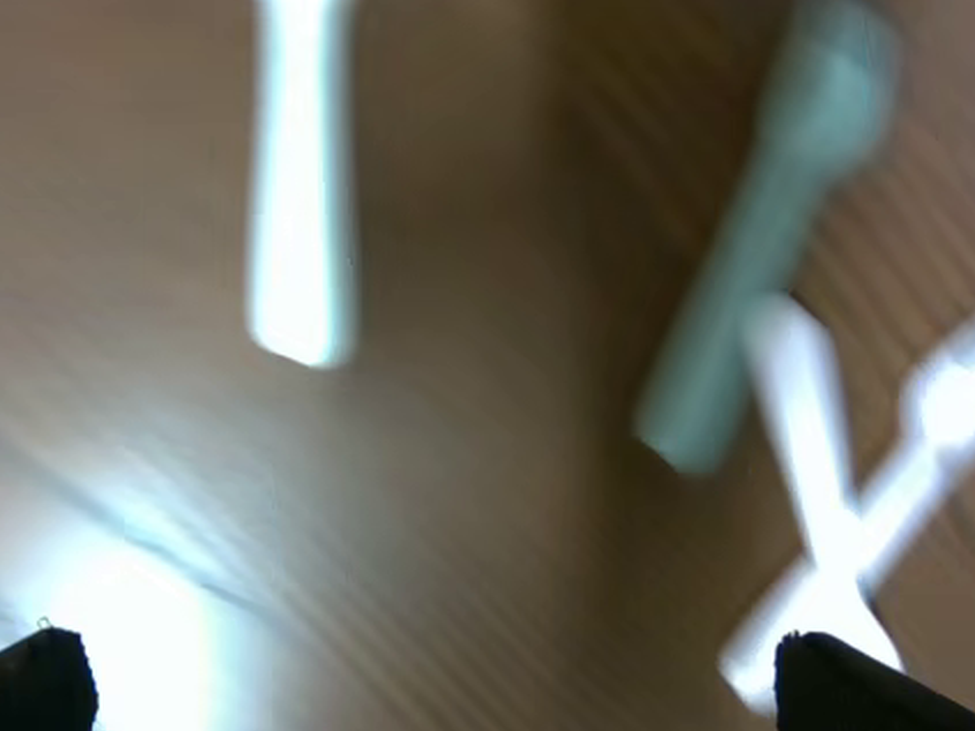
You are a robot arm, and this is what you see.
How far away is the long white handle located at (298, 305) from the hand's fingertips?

about 15.1 cm

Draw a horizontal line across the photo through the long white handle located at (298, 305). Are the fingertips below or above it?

below

